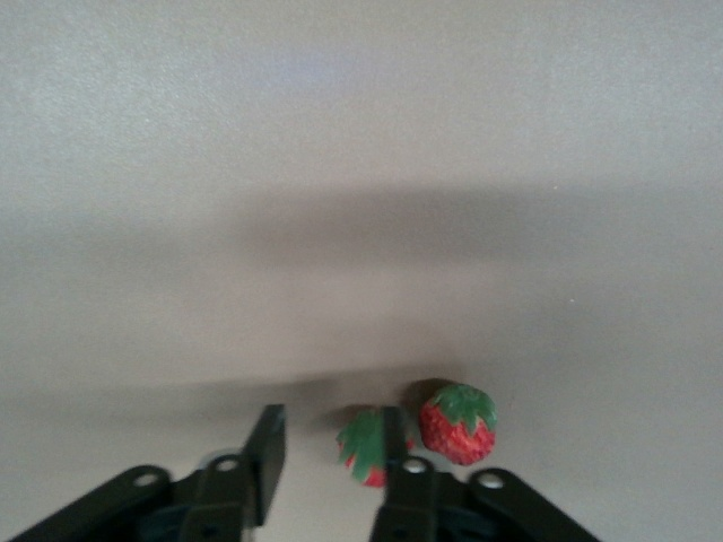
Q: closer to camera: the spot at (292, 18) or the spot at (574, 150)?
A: the spot at (292, 18)
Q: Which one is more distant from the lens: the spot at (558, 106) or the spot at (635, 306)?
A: the spot at (635, 306)
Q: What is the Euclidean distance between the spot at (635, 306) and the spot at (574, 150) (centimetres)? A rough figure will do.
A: 8 centimetres
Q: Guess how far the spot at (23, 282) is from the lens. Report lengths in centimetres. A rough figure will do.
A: 16 centimetres
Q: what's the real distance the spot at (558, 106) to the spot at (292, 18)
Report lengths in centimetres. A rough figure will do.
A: 10 centimetres
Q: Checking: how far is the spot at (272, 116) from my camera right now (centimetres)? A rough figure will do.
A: 16 centimetres
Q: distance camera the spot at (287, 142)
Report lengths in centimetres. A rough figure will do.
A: 16 centimetres
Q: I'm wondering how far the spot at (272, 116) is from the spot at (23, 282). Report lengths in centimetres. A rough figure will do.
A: 11 centimetres
